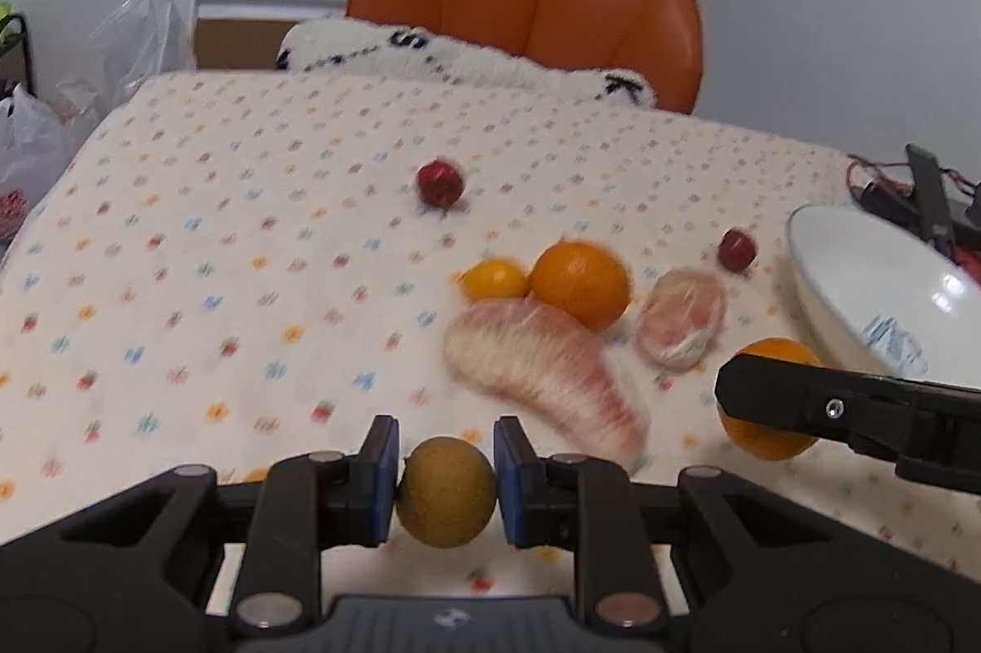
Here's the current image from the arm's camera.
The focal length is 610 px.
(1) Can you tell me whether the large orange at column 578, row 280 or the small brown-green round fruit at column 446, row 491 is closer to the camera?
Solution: the small brown-green round fruit
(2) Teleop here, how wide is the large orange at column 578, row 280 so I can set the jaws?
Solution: 4.2 cm
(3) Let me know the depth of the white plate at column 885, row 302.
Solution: 33.1 cm
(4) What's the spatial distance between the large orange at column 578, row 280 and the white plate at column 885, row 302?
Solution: 25.0 cm
